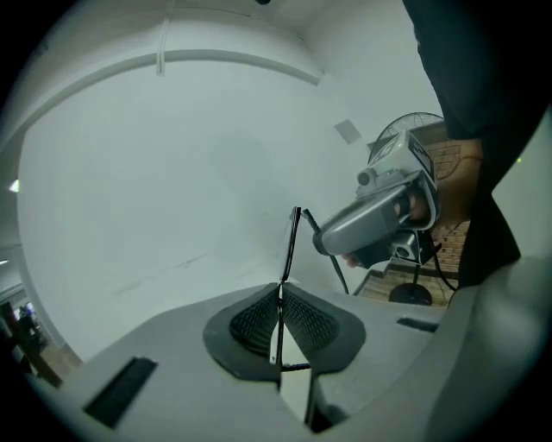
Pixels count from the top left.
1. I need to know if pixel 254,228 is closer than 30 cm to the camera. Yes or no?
No
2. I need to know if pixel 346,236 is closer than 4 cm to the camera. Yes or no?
No
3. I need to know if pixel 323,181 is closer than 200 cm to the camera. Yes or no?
Yes
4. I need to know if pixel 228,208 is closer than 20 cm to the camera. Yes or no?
No
